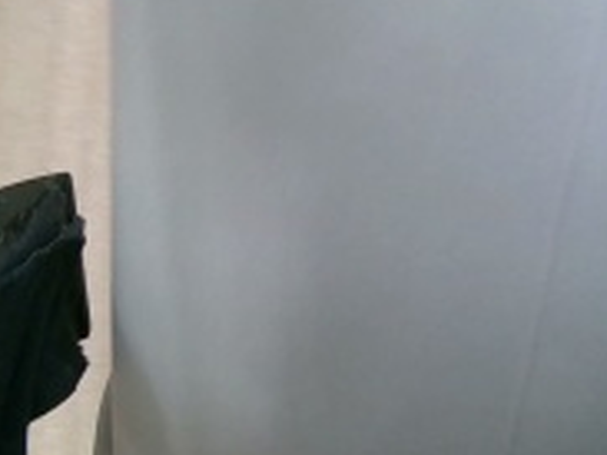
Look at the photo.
[request] Which is further into the scene, the surface at (472, 373) or the surface at (91, 380)?
[reply] the surface at (91, 380)
[request] Tell me how far into the scene the surface at (379, 307) sits, measured from the camera.
[reply] around 4.7 centimetres
[request] Estimate how far from the lens the surface at (11, 177) is.
[reply] around 15.7 centimetres
[request] what is distance between the surface at (237, 313) and the surface at (91, 380)
[reply] around 11.2 centimetres
[request] From the surface at (257, 280), how far is the surface at (11, 177)?
[reply] around 12.3 centimetres
[request] Depth reading at the surface at (111, 51)?
[reply] around 16.1 centimetres
[request] If I'm looking through this camera, how far away is the surface at (237, 313)?
[reply] around 5.2 centimetres
[request] What is the Euclidean distance between the surface at (111, 51) and the surface at (472, 373)?
[reply] around 13.4 centimetres
